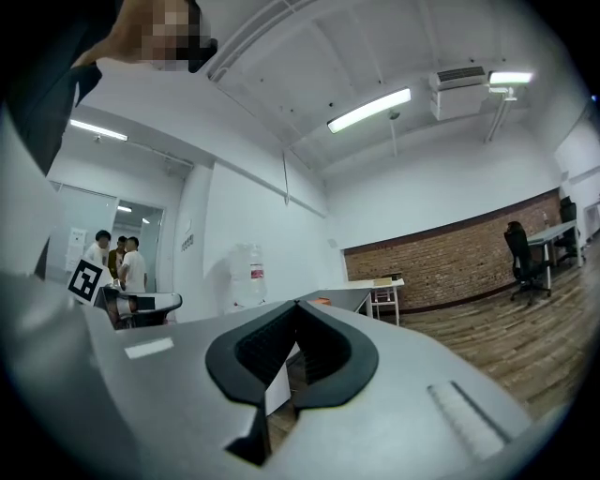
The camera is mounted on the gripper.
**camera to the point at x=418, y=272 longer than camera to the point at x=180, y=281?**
yes

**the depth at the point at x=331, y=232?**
270 centimeters

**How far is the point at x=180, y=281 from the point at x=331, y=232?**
249 centimeters

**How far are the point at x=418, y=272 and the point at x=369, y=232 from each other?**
107 centimeters

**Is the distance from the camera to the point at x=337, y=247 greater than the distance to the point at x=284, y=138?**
yes

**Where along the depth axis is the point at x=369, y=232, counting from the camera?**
234 centimeters

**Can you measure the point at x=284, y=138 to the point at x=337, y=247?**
214 centimeters

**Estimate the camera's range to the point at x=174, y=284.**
154 centimeters

